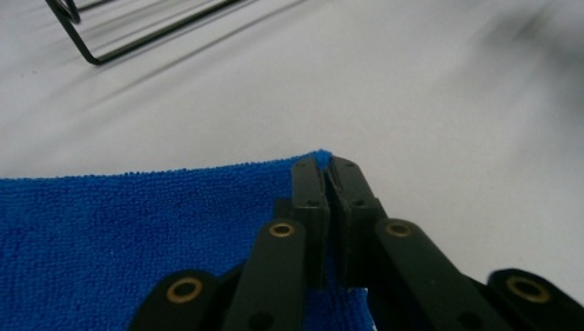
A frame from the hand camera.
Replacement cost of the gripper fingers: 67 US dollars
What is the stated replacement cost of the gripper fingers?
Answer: The stated replacement cost of the gripper fingers is 67 US dollars.
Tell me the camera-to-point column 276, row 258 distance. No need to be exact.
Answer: 6 cm
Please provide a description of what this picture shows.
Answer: A dark robotic gripper is positioned at the corner of a blue textured cloth on a pale surface, with part of a black wire frame visible at the upper left.
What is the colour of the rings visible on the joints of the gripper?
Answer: Brass or gold.
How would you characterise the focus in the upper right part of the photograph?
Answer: The upper right area contains a dark, indistinct blur with no sharp detail.
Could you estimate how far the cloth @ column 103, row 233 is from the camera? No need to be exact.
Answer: 11 cm
